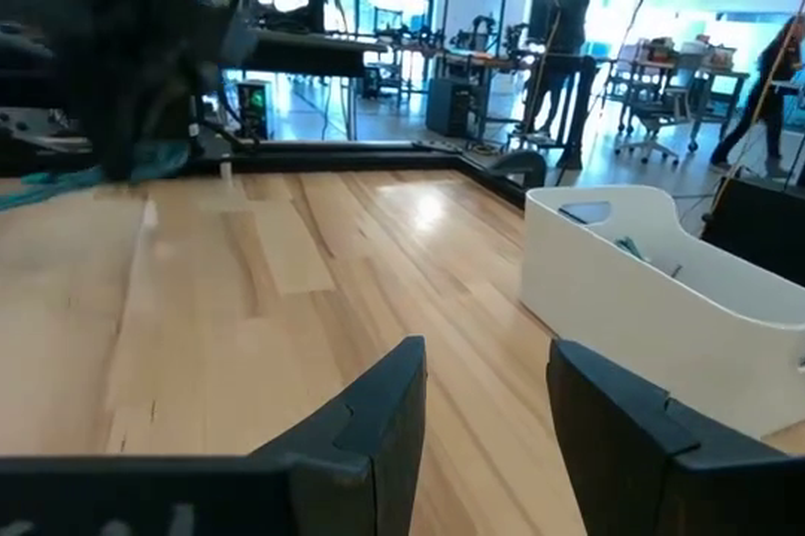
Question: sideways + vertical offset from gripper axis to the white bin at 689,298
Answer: 105 mm to the right, 38 mm down

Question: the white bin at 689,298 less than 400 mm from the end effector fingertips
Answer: yep

